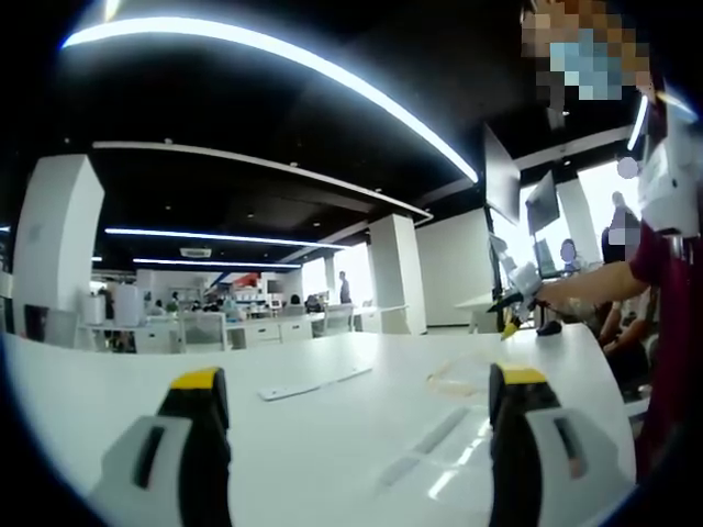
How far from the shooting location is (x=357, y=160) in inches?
137.78

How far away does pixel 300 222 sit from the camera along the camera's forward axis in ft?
18.745

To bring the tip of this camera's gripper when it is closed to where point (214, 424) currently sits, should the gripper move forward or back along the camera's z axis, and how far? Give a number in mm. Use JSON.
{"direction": "back", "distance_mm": 61}

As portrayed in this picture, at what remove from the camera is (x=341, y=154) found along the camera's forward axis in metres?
3.281

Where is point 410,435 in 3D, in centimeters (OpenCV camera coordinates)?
(7.8, 24.4, 24.8)

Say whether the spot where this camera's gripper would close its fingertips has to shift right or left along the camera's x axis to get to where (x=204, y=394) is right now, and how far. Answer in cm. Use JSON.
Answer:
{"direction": "left", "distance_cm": 6.1}

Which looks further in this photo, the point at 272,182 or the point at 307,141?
the point at 272,182

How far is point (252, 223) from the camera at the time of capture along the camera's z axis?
530.8 centimetres

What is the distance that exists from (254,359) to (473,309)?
230.0 cm

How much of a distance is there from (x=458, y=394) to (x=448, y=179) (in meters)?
4.656

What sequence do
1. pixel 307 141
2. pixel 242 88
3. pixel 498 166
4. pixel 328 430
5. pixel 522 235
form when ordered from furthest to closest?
pixel 522 235
pixel 307 141
pixel 242 88
pixel 498 166
pixel 328 430

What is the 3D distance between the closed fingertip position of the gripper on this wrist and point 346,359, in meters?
0.661

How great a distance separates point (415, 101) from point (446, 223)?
155.81 inches

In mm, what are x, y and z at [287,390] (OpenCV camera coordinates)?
(-156, 294, 451)

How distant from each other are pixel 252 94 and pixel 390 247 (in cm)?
443.9

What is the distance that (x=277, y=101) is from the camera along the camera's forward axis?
205.8cm

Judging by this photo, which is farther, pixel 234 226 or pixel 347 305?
pixel 234 226

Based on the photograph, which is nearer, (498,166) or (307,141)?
(498,166)

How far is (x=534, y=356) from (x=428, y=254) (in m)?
5.732

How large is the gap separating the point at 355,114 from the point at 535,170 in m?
3.585

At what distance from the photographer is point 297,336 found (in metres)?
2.700

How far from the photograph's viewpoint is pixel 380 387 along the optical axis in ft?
1.495

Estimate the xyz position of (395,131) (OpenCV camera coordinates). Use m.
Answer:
(0.580, -1.858, 2.833)

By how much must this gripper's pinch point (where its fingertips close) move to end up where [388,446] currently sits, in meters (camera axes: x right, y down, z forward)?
(0.047, 0.193, 0.104)

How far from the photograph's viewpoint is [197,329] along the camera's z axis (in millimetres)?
1832

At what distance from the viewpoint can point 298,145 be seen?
2.933 metres

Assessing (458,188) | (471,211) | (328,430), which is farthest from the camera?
(471,211)
